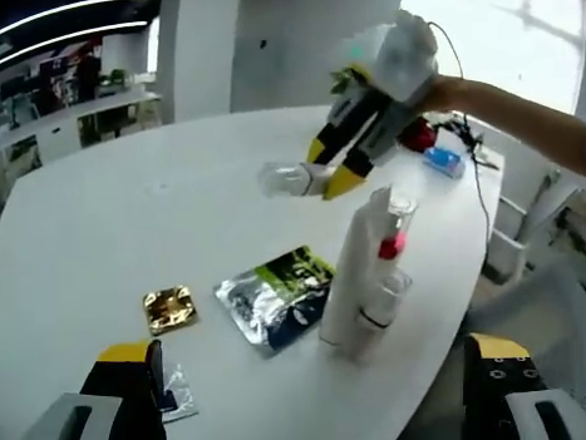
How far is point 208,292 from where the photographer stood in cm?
31.5

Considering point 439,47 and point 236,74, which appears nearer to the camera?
point 439,47

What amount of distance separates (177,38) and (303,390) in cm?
272.8

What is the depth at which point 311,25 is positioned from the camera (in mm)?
2248

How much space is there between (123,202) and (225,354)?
40.0 centimetres

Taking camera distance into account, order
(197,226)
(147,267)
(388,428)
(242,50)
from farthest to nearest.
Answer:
(242,50) → (197,226) → (147,267) → (388,428)

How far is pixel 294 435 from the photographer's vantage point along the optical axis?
18.0cm

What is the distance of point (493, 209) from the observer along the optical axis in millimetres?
598

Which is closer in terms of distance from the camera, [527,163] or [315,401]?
[315,401]

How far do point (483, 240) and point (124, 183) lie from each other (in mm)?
825

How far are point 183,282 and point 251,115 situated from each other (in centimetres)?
101.6

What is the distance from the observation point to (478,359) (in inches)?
3.11

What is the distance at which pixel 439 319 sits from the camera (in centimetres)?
29.9

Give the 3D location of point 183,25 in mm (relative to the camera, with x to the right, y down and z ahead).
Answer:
(-1042, -1821, 1840)

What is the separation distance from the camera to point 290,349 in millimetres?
260

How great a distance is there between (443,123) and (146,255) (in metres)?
1.477

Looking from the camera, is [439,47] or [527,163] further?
[439,47]

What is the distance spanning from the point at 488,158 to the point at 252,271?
1357mm

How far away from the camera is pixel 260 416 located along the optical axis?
19.4cm

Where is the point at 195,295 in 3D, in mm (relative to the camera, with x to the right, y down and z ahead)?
(-124, 93, 309)

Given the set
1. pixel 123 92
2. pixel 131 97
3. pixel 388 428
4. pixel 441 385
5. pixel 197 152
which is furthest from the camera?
pixel 123 92

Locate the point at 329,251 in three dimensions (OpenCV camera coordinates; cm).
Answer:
(5.6, 4.8, 40.4)

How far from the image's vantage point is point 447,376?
0.746 ft
